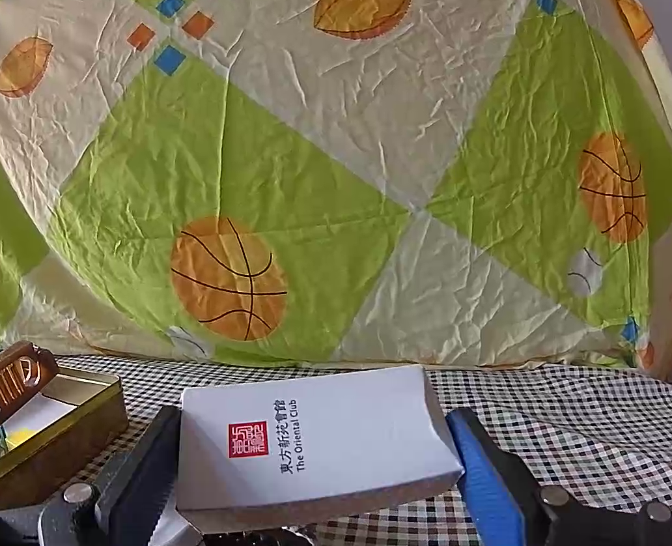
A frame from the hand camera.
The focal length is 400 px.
How far from the camera would you say the spot at column 513, row 46 is?
A) 419.4cm B) 95.7cm C) 200.3cm D) 45.7cm
D
Straight-line distance, the spot at column 513, row 46 to the spot at column 360, row 453?
A) 254.5cm B) 537.8cm C) 57.0cm D) 120.4cm
C
how far away is the spot at column 282, row 154 from the camera in this shot
A) 10.2cm B) 4.7cm C) 22.1cm D) 47.8cm
D
Compare the depth of the spot at column 360, row 453 and the spot at column 426, row 281; which is closer to the camera?
A) the spot at column 426, row 281 B) the spot at column 360, row 453
B
Is it the case that the spot at column 345, row 397 is closer to the camera than the spot at column 483, row 36?
A) No B) Yes
B
